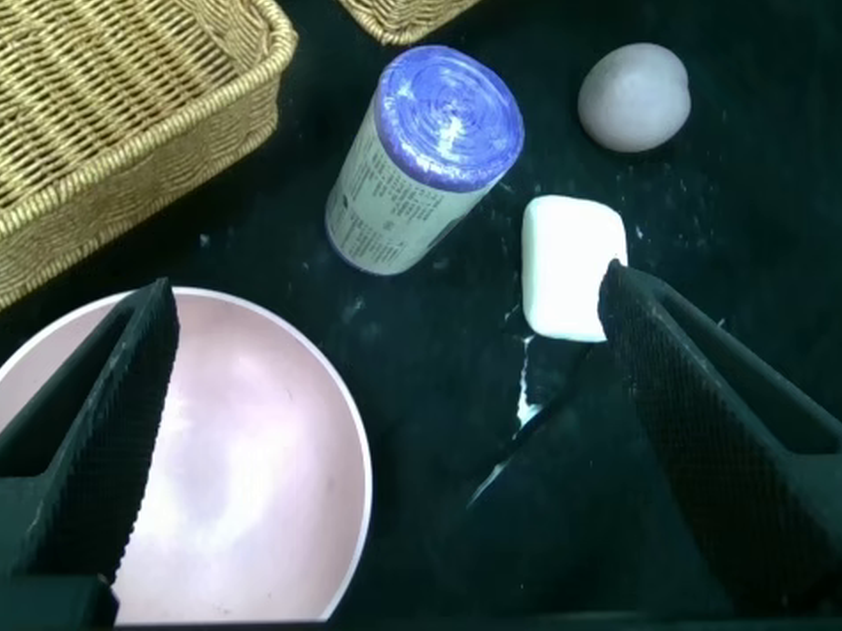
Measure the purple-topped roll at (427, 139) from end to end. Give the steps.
True span ≈ 11.6 cm
Opposite edges: (331, 239), (492, 73)
Apparent span = √((492 - 331)² + (239 - 73)²) = 231 px
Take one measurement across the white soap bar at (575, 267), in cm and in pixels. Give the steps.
True span ≈ 8.6 cm
Opposite edges: (575, 199), (575, 339)
Apparent span = 339 - 199 = 140 px
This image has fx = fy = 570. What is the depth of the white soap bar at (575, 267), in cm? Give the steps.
Depth = focal length × true span / apparent span = 570 × 8.6 / 140 = 35.0 cm
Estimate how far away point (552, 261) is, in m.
0.331
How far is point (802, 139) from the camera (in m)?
0.433
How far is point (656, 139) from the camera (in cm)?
36.3
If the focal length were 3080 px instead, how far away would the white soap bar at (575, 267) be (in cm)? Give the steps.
Depth = focal length × true span / apparent span = 3080 × 8.6 / 140 = 189.2 cm
